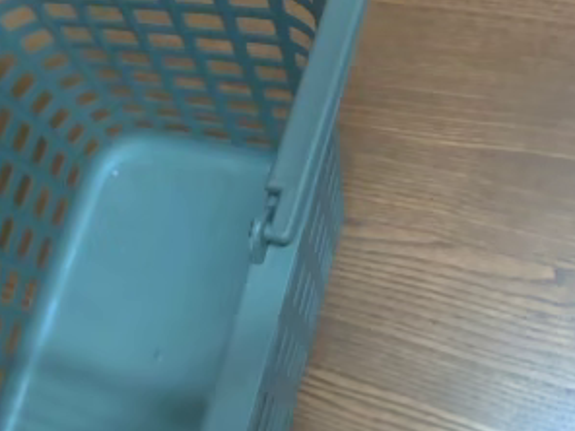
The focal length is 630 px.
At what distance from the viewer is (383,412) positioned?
0.46m

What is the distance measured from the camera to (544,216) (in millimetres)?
487

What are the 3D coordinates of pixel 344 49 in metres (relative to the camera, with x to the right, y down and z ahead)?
(0.021, -0.063, 0.243)

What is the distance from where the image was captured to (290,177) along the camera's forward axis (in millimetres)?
229

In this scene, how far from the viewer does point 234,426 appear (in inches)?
8.27

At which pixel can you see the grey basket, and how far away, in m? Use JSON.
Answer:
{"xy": [111, 171], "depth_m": 0.562}

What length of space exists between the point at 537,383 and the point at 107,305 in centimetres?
33.6

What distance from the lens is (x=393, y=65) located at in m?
0.56

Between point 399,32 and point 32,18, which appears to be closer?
point 32,18

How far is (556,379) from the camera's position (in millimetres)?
446

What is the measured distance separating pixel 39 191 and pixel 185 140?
0.13 m

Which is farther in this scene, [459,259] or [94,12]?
[459,259]

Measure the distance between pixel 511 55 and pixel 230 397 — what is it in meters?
0.43

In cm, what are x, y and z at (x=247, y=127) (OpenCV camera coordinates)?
(-3.2, -6.9, 49.7)

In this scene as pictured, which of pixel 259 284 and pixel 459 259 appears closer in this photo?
pixel 259 284

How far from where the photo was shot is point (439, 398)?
0.46 m

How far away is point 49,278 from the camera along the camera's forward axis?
0.53m

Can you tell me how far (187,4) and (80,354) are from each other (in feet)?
1.00
